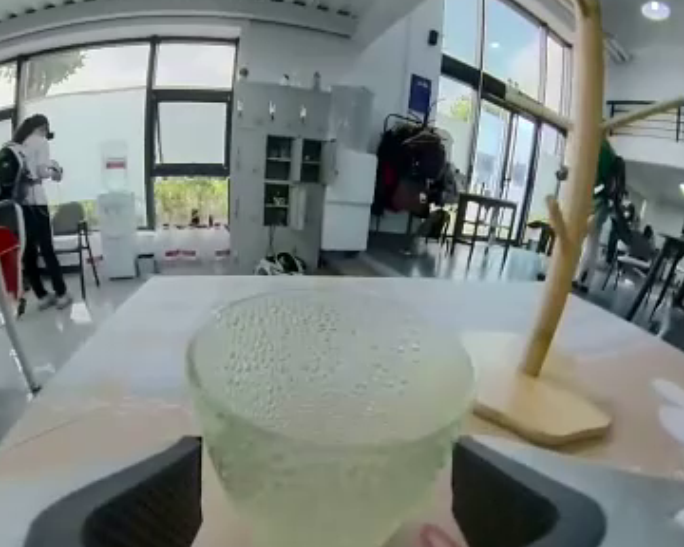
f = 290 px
Question: Work out whether the wooden mug tree at pixel 570,200 or point 189,86 is the more distant one.
Answer: Point 189,86.

Question: Say the depth of point 341,147. Measure in m.
Answer: Roughly 2.78 m.

Question: What distance separates point 126,73 from the camera, in m?
Answer: Roughly 2.42 m.

Question: Say the depth of point 139,278. Measure in m.
Answer: Roughly 2.49 m.

Question: I'd like the distance from the camera to point 513,318. Measure in m.
Answer: Roughly 0.36 m.

Question: For point 401,101 and point 234,124, whose distance to the camera is larger?
Answer: Point 401,101.

Question: Could you tell me how far apart the wooden mug tree at pixel 570,200 and point 401,101 really are, in m?
Answer: Roughly 3.78 m.

